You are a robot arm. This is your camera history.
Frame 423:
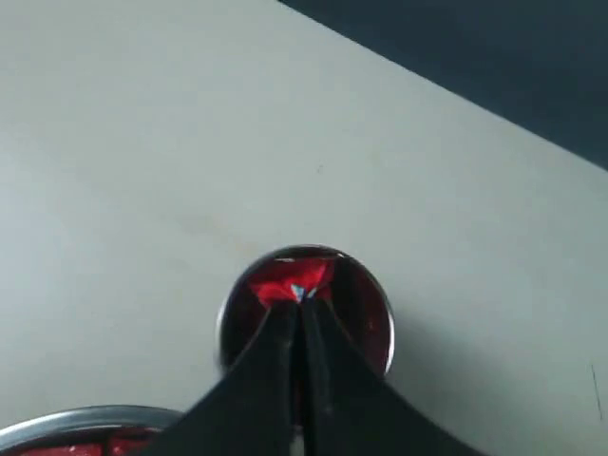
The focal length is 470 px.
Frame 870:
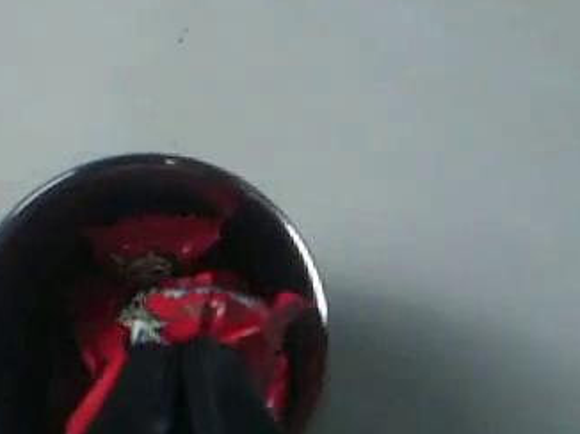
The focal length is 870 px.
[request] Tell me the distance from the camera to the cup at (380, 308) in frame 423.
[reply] 18 centimetres
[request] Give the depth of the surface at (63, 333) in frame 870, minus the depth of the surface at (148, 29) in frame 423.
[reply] -14 centimetres
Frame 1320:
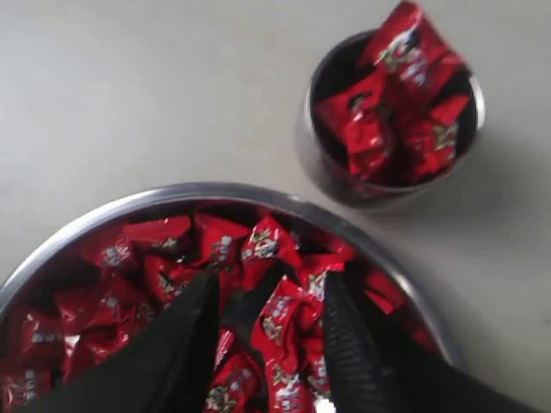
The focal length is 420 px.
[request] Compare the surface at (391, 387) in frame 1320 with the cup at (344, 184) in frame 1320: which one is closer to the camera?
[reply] The surface at (391, 387) in frame 1320
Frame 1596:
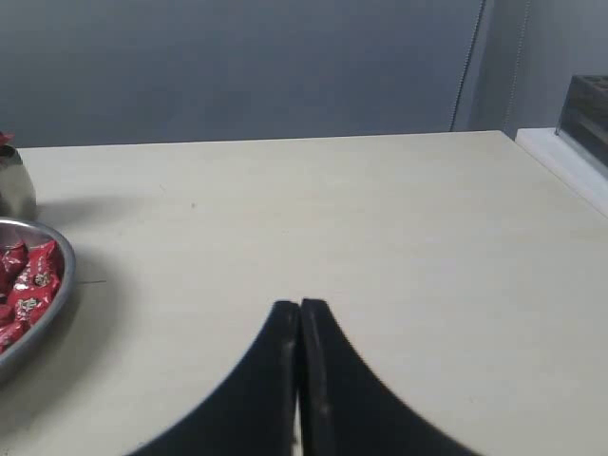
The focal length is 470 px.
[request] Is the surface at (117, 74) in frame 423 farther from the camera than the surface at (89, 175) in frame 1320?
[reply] Yep
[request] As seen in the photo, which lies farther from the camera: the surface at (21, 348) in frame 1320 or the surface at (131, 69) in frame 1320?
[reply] The surface at (131, 69) in frame 1320
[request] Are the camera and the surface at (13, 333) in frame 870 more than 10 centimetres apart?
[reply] Yep
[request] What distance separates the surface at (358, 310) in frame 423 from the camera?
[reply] 19 centimetres
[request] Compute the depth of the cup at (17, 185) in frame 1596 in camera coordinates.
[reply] 46 centimetres
